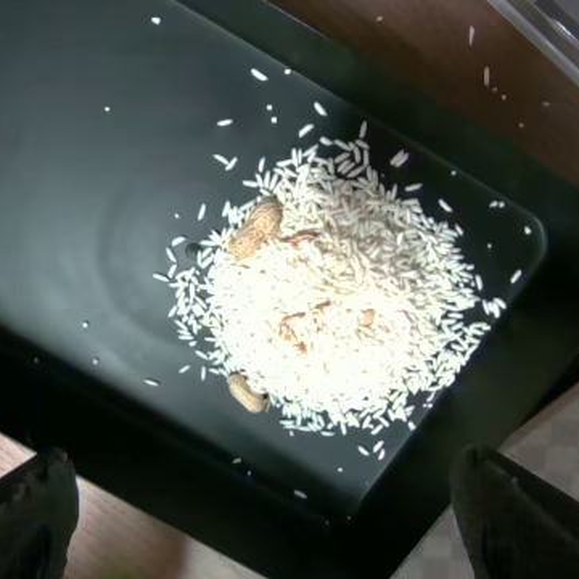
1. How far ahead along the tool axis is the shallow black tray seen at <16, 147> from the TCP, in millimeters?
151 mm.
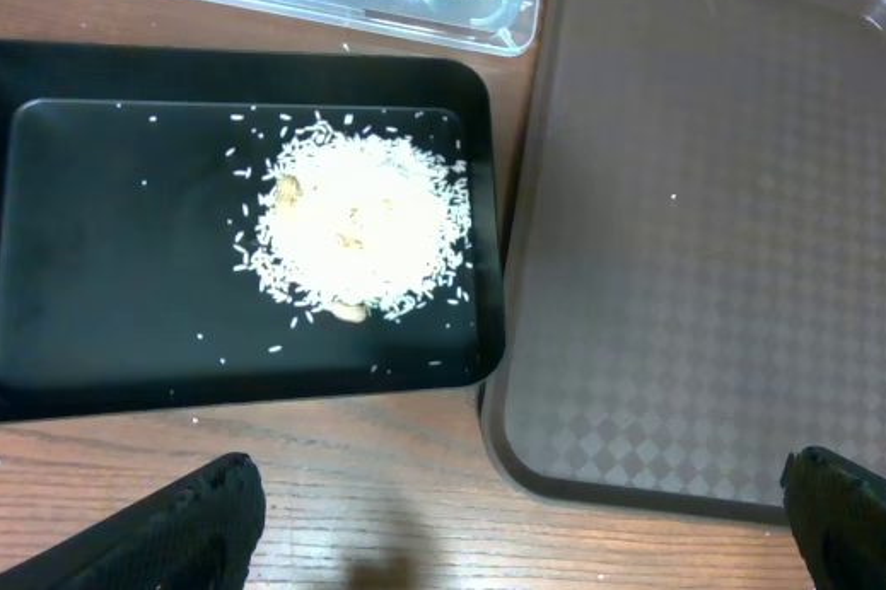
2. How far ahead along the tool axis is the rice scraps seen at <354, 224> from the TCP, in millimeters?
230 mm.
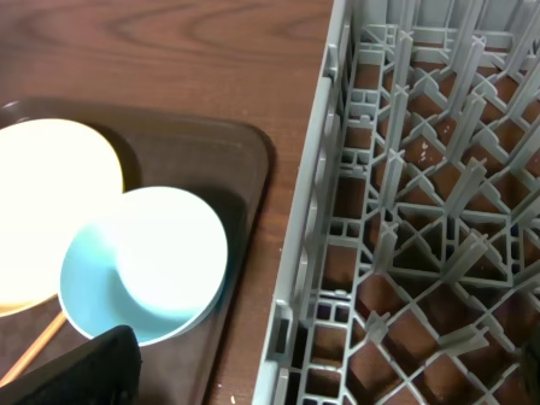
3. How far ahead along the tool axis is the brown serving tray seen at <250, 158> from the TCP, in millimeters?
281 mm.
